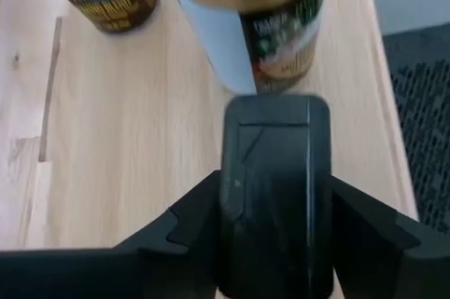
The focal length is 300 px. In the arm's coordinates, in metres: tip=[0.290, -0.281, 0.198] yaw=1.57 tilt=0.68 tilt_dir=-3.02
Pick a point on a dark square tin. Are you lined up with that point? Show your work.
Dark square tin: at (276, 150)
Spot straight below the gripper: (273, 184)
Gap right in the picture ≈ 0.001 m
Gap up in the picture ≈ 0.005 m
Picture right, in the arm's axes = (cos(yaw), sin(yaw)) = (cos(1.57), sin(1.57)) = (0.001, 1.000)
Picture up, in the arm's axes = (-sin(yaw), cos(yaw)) = (-1.000, 0.001)
Move = gap right × picture right + gap up × picture up = 0.001 × (0.001, 1.000) + 0.005 × (-1.000, 0.001) = (-0.005, 0.001) m
Target = tip + move = (0.290, -0.281) + (-0.005, 0.001) = (0.285, -0.280) m
Distance to move = √((-0.005)² + 0.001²) = 0.005 m
Lined up (within 0.02 m)? 0.005 < 0.02, so yes
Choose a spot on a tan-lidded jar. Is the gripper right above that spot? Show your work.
Tan-lidded jar: at (261, 20)
Spot straight below the gripper: (273, 184)
Gap right in the picture ≈ -0.002 m
Gap up in the picture ≈ 0.049 m
Picture right, in the arm's axes = (cos(yaw), sin(yaw)) = (cos(1.57), sin(1.57)) = (0.001, 1.000)
Picture up, in the arm's axes = (-sin(yaw), cos(yaw)) = (-1.000, 0.001)
Move = gap right × picture right + gap up × picture up = -0.002 × (0.001, 1.000) + 0.049 × (-1.000, 0.001) = (-0.049, -0.002) m
Target = tip + move = (0.290, -0.281) + (-0.049, -0.002) = (0.241, -0.283) m
Distance to move = √((-0.049)² + (-0.002)²) = 0.049 m
Lined up (within 0.02 m)? 0.049 ≥ 0.02, so no
